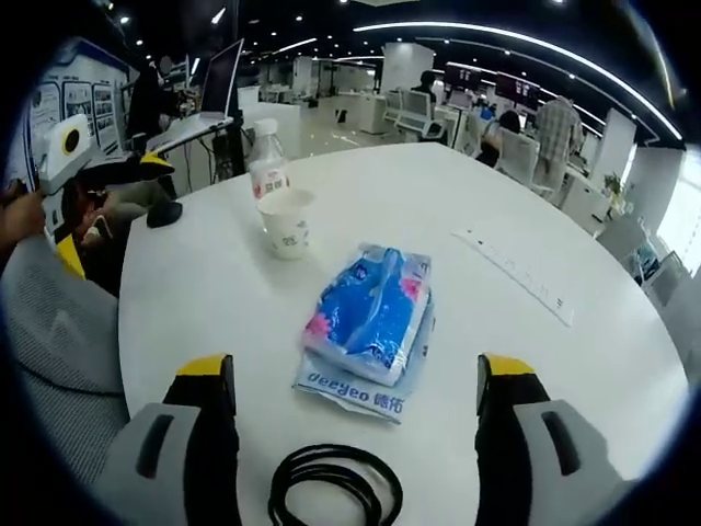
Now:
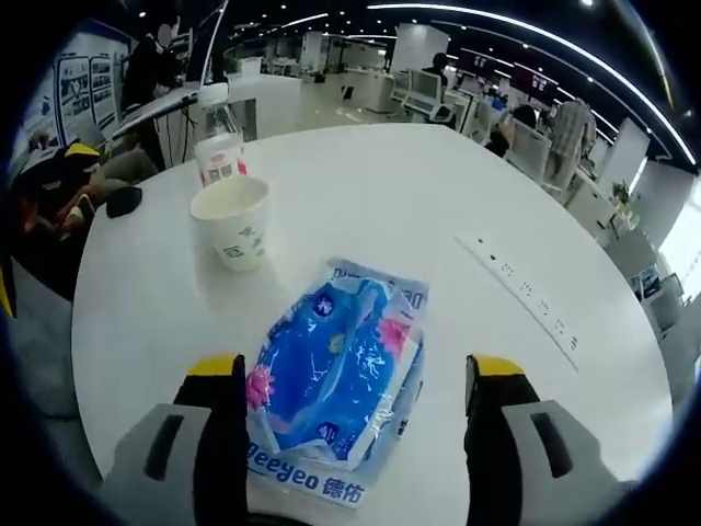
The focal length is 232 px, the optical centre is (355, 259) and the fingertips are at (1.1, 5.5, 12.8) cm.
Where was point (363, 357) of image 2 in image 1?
[392, 303]
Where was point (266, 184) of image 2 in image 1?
[311, 192]
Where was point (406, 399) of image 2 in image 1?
[425, 330]
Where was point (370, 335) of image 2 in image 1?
[395, 287]
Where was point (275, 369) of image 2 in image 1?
[330, 314]
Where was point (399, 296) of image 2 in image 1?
[411, 261]
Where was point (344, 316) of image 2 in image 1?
[374, 277]
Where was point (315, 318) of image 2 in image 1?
[355, 281]
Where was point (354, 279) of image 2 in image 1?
[380, 250]
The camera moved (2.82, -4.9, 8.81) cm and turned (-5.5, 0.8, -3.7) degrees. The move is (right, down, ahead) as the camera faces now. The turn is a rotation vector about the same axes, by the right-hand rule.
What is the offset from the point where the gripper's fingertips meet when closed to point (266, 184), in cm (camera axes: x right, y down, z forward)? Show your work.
In image 1: (311, 192)
Lens distortion: too large to triangulate
Depth by eye ≈ 19.6 cm
Right of the camera ≈ -8.2 cm
Down from the camera ≈ -6.9 cm
From the fingertips = (right, down, depth) - fingertips = (-8.2, -6.9, 19.6) - (1.1, 5.5, 12.8) = (-9.3, -12.4, 6.8) cm
Between the fingers? no
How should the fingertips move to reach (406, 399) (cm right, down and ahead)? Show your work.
In image 1: (425, 330)
Lens distortion: too large to triangulate
Depth by eye ≈ 15.4 cm
Right of the camera ≈ 4.0 cm
Down from the camera ≈ 11.0 cm
From the fingertips = (right, down, depth) - fingertips = (4.0, 11.0, 15.4) - (1.1, 5.5, 12.8) = (2.9, 5.5, 2.6) cm
Between the fingers? no
